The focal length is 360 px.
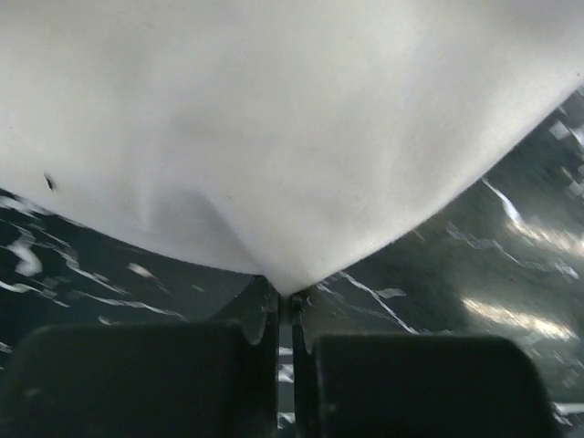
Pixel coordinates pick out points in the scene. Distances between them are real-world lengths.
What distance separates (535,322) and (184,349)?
188mm

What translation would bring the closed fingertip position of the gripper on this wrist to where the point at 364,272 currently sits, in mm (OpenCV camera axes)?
(33, 2, 6)

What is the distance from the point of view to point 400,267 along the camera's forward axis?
154 mm

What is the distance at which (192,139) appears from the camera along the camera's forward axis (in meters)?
0.12

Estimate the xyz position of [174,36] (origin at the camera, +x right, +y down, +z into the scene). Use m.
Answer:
(-0.037, -0.058, 0.111)

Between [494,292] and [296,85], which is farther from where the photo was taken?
[494,292]

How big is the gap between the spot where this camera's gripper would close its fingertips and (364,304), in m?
0.04

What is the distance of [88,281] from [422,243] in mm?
146

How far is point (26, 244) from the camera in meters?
0.15

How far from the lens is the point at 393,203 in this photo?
140 mm

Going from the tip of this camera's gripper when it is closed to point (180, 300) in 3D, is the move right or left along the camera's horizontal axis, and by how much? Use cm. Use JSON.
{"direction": "left", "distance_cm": 5.0}

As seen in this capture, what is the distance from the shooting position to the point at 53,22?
0.11 m

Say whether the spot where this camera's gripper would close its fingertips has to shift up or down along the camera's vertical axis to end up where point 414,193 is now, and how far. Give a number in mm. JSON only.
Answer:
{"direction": "up", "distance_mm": 30}

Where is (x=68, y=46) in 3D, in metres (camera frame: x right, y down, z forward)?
(-0.070, -0.055, 0.110)

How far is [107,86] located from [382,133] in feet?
0.32

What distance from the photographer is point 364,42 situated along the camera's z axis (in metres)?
0.12

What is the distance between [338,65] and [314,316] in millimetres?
83

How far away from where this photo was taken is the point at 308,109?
125mm

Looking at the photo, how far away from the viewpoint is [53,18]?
0.11 m

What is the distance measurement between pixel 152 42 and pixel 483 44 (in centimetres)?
10.6

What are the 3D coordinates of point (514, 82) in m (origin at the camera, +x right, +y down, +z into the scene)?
(0.073, -0.046, 0.117)

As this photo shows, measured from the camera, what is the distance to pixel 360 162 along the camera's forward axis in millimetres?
134

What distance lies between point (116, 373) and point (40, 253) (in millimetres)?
149

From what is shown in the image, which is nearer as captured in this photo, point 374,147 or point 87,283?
point 374,147
